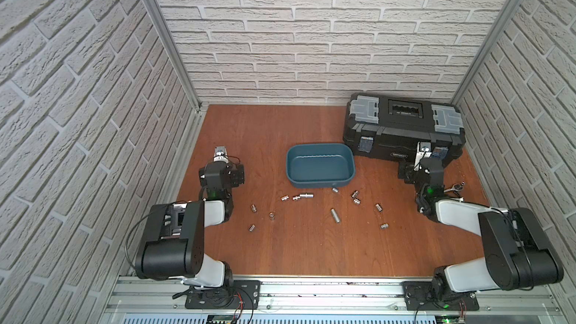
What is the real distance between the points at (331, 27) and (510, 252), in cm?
83.0
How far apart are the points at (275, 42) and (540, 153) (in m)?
0.935
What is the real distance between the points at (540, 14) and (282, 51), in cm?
83.8
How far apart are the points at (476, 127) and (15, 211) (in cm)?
137.3
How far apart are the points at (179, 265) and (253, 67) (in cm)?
83.8
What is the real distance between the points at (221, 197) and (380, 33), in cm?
78.6
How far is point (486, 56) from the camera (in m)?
1.024
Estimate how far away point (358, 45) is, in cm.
103.6
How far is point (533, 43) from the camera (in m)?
0.815
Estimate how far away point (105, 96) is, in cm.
70.7
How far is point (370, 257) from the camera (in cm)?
82.8
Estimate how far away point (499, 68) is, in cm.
96.5
